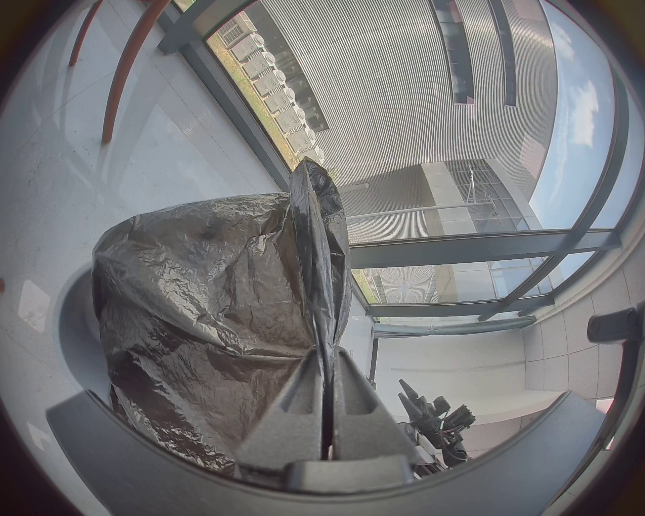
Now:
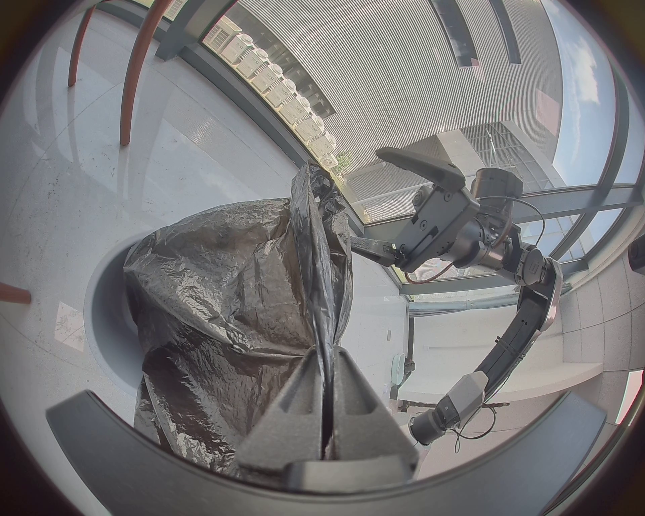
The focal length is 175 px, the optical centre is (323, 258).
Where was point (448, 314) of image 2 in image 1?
[412, 338]
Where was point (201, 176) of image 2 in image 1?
[176, 184]
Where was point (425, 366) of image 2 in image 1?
[387, 387]
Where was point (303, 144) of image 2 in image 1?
[287, 159]
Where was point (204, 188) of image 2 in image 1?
[177, 197]
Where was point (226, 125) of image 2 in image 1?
[211, 133]
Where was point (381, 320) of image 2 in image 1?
[344, 340]
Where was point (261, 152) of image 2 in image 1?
[241, 165]
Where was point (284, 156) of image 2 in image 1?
[264, 171]
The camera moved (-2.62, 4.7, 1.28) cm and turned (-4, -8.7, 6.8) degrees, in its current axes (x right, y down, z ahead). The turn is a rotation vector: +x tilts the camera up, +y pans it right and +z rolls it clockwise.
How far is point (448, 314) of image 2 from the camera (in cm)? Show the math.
In image 1: (412, 338)
Lens distortion: too large to triangulate
Estimated depth: about 259.4 cm
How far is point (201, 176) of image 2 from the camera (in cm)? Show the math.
In image 1: (176, 184)
Lens distortion: too large to triangulate
Estimated depth: about 41.3 cm
